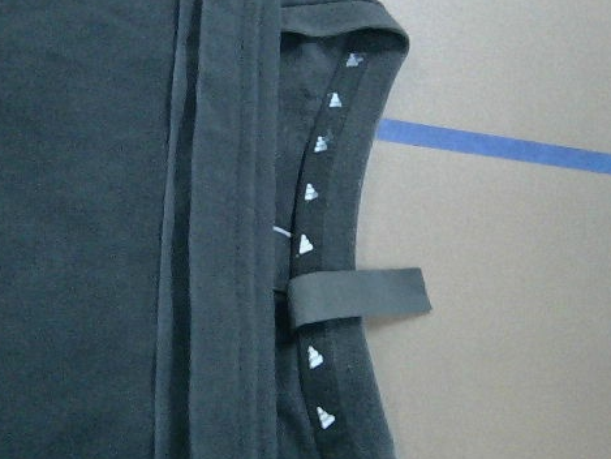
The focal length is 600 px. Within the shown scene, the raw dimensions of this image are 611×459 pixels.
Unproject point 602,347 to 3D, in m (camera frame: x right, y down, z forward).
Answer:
(0.113, 0.045, 0.235)

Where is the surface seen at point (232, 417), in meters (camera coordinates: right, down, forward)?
(-0.022, 0.056, 0.179)

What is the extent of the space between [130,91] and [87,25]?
2.9 centimetres

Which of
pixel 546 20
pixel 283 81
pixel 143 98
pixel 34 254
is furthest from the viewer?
pixel 546 20

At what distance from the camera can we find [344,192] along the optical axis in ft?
0.712

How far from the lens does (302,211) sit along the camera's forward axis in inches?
8.29

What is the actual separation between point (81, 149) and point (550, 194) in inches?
7.20

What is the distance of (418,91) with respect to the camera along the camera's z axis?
24.8 cm

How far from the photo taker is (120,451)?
169 millimetres

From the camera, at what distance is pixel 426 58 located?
0.255 m

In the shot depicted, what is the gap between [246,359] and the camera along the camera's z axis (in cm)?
18.5

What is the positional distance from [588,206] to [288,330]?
143mm

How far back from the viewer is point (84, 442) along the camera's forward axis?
0.166 meters

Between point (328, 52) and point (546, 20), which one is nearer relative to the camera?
point (328, 52)

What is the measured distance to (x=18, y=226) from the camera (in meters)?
0.179

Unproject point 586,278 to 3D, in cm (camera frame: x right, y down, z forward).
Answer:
(11.1, 1.9, 24.4)

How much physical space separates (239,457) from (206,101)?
116 mm

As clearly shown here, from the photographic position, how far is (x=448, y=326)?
218 millimetres

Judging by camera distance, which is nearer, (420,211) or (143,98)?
(143,98)

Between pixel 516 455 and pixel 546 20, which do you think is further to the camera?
pixel 546 20

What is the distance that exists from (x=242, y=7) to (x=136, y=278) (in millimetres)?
111

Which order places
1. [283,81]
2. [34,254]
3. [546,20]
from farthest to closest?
[546,20], [283,81], [34,254]

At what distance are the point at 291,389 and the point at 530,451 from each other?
0.292ft
